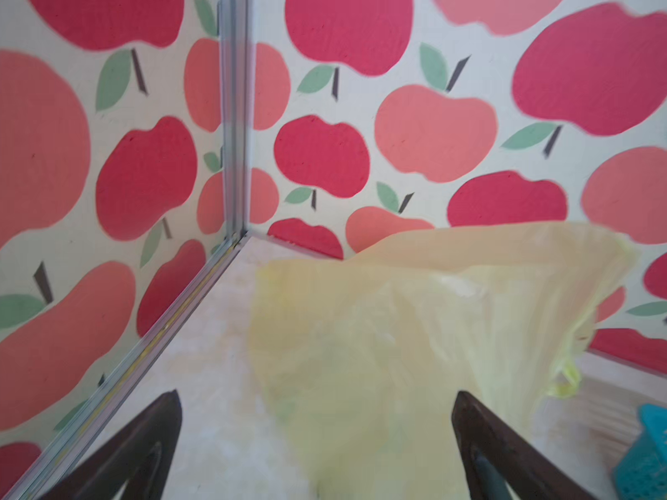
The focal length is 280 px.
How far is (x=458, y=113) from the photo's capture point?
1.454 ft

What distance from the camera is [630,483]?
1.217ft

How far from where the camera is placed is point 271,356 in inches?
16.39

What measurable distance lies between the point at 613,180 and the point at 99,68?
0.680 metres

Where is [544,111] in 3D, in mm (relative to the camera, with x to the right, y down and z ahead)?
(303, -188, 423)

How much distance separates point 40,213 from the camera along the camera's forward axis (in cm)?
23.4

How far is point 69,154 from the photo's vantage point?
244 mm

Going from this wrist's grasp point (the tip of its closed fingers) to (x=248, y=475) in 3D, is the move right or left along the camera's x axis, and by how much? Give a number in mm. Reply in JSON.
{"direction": "left", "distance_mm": 88}

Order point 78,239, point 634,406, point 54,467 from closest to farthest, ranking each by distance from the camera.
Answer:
1. point 78,239
2. point 54,467
3. point 634,406

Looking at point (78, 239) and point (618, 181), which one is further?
point (618, 181)

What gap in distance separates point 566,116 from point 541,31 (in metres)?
0.115

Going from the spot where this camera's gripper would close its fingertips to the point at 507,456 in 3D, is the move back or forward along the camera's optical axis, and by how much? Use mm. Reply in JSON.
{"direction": "back", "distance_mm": 23}

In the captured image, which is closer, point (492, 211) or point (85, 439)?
point (85, 439)

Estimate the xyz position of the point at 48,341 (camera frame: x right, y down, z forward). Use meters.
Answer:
(-0.301, 0.090, 0.278)

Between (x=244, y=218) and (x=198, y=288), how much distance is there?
0.189 m

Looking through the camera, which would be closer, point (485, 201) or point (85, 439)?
point (85, 439)

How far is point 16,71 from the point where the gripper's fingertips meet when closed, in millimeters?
301

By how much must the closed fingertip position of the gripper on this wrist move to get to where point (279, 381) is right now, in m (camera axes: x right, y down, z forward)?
(-0.071, 0.122, 0.297)

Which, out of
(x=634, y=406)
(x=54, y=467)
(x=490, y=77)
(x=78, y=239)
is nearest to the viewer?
(x=78, y=239)

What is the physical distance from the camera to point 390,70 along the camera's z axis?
42.8 cm

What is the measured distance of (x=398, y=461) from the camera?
35.9cm

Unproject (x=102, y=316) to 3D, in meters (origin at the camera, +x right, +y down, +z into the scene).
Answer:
(-0.295, 0.080, 0.340)

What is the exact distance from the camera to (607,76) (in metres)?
0.391

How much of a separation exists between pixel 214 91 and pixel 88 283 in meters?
0.318

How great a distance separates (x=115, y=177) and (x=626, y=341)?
2.950 feet

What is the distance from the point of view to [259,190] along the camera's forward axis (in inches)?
23.02

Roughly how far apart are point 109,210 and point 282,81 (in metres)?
0.321
